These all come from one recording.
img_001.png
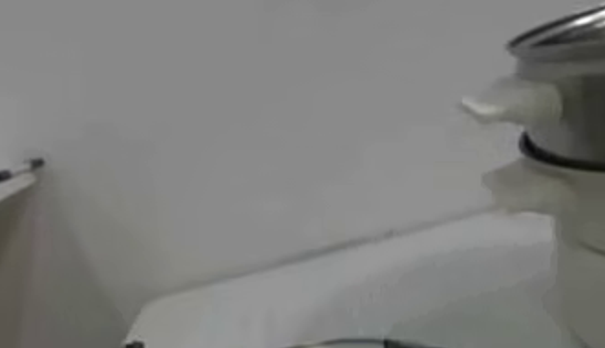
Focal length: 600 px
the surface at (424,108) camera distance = 0.749 m
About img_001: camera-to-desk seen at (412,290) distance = 0.615 m
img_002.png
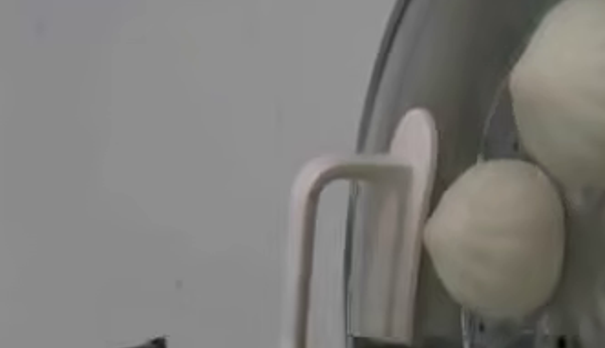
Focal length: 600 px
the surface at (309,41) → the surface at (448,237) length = 0.311 m
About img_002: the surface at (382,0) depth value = 0.569 m
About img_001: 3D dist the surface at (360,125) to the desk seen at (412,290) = 0.226 m
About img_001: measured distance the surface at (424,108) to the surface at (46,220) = 0.507 m
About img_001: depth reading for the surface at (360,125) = 0.752 m
